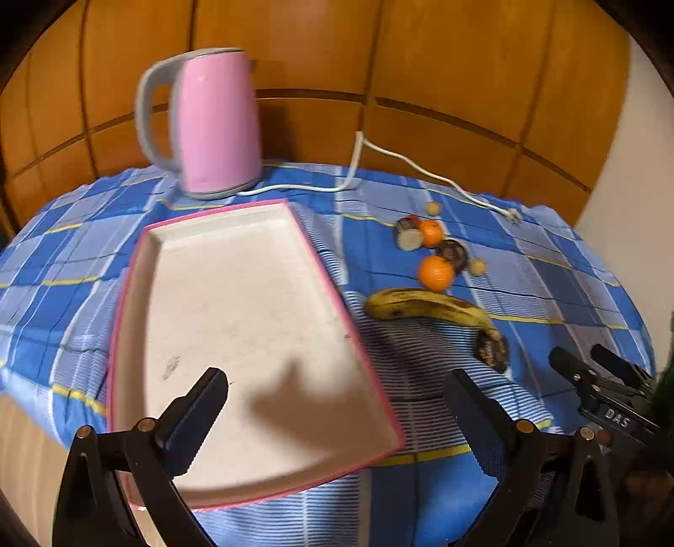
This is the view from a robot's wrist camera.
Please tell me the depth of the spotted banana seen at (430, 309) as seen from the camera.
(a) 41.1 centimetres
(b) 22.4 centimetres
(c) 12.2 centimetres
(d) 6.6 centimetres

b

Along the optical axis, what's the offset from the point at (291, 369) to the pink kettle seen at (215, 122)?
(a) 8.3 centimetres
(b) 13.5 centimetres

a

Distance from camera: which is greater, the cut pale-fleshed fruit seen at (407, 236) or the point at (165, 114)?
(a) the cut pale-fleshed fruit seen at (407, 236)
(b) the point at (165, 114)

b

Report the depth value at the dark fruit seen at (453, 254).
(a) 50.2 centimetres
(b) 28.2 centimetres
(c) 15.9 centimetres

b

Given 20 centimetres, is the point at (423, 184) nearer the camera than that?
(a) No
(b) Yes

a

